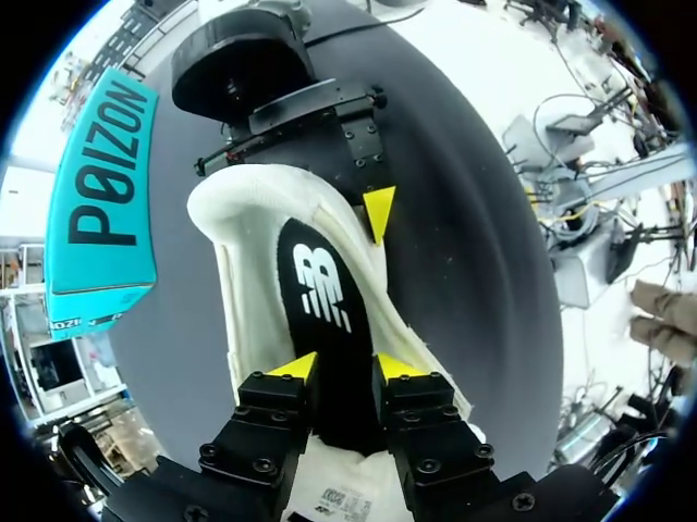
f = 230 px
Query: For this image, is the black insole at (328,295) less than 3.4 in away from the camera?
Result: No
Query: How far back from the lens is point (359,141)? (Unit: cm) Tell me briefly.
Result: The camera is separated from point (359,141) by 12.5 cm.
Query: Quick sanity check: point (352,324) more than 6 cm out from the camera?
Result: Yes
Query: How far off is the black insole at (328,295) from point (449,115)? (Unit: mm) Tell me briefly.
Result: A string stretched from point (449,115) to the black insole at (328,295) would measure 188 mm.
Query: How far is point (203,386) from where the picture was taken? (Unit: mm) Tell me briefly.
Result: Relative to the camera, point (203,386) sits at a depth of 206 mm.
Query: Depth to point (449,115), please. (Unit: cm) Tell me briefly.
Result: The estimated depth of point (449,115) from the camera is 16.2 cm.
